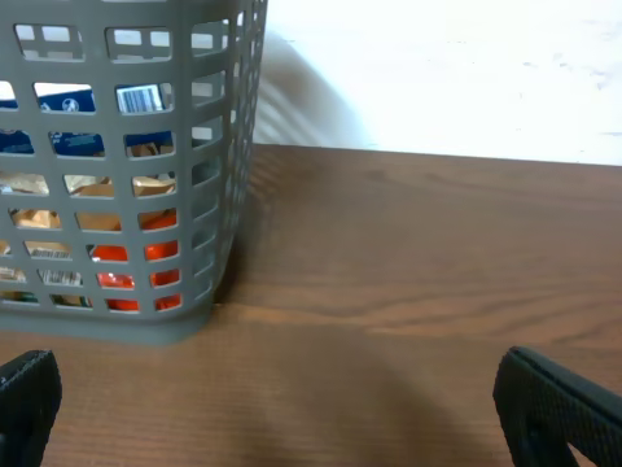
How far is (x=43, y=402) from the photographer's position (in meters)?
0.09

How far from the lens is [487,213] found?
49.6cm

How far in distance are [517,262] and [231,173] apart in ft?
0.99

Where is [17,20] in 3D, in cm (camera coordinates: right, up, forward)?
(-11.3, 8.2, 15.1)

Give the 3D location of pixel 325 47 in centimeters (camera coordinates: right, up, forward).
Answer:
(1.8, 24.0, 54.3)

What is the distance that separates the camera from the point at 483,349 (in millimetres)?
326

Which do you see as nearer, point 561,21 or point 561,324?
point 561,324

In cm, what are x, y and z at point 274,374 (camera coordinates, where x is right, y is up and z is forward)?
(-2.6, -9.7, 28.8)

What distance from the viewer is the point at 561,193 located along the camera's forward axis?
1.808 feet

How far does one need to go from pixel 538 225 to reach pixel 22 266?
489 mm

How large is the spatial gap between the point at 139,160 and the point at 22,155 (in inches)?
2.16

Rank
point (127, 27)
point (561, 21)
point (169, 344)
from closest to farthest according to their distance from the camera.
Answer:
point (127, 27) < point (169, 344) < point (561, 21)

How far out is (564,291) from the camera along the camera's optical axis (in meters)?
0.39

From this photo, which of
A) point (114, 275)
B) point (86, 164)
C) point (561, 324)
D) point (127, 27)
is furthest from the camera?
point (561, 324)

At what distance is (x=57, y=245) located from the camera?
0.23 meters

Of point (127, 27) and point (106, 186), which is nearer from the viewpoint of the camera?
point (127, 27)

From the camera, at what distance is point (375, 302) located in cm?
35.6

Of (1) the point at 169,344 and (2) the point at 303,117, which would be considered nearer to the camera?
(1) the point at 169,344

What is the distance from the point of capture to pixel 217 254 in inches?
10.88

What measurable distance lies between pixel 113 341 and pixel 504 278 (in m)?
0.34

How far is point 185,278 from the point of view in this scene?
259 mm

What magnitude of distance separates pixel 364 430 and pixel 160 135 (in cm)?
21.1

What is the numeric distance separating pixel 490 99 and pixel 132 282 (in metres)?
0.52
